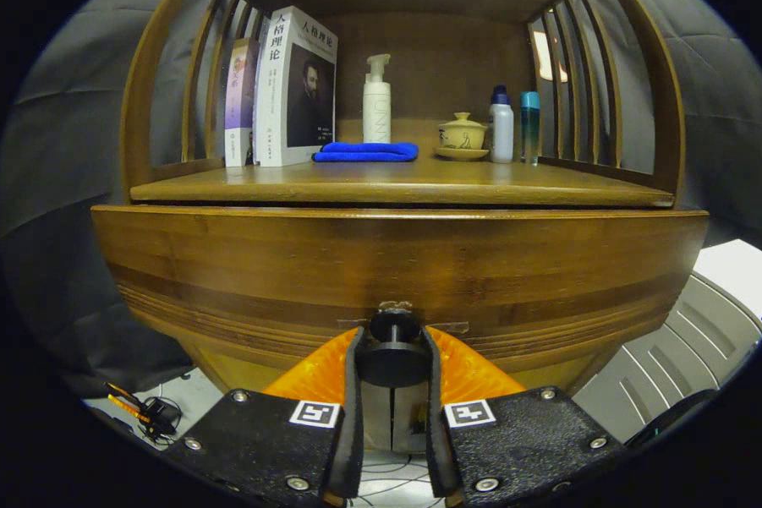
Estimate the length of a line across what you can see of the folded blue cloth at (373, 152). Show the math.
Actual size ≈ 13.9 cm
Opposite edges: (316, 152), (417, 152)
Size in pixels = 417 − 316 = 101 px
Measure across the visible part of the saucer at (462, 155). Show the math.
Actual size ≈ 7.3 cm
Opposite edges: (435, 153), (484, 155)
Size in pixels = √((484 − 435)² + (155 − 153)²) = 49 px
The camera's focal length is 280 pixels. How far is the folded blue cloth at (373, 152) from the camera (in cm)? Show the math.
Depth = focal length × actual size / size in pixels = 280 × 13.9 / 101 = 38.5 cm
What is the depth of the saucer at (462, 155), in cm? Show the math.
Depth = focal length × actual size / size in pixels = 280 × 7.3 / 49 = 41.7 cm
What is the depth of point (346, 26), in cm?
42.1
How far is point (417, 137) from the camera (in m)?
0.495
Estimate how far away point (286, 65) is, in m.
0.277
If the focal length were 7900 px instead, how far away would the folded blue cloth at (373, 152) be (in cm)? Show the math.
Depth = focal length × actual size / size in pixels = 7900 × 13.9 / 101 = 1087.2 cm
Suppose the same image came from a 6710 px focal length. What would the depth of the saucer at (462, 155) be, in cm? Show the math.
Depth = focal length × actual size / size in pixels = 6710 × 7.3 / 49 = 999.7 cm
